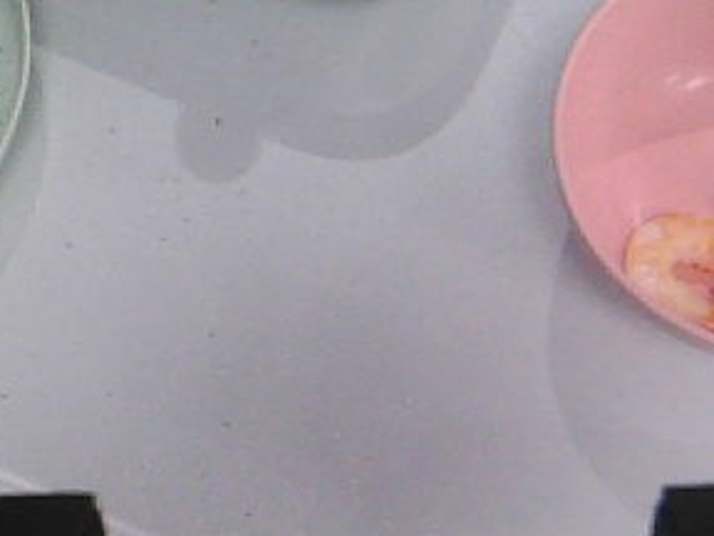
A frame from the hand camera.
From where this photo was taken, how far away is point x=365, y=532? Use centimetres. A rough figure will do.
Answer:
I'd say 38 centimetres.
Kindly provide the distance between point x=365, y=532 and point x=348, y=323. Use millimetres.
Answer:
Looks like 67 millimetres.
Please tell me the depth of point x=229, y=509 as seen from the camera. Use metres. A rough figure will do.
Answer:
I'd estimate 0.38 metres.
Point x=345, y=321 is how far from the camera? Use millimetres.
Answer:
It's roughly 398 millimetres from the lens.
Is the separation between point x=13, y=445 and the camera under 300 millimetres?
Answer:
No
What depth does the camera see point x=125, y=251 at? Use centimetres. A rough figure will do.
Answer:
The depth is 41 centimetres.
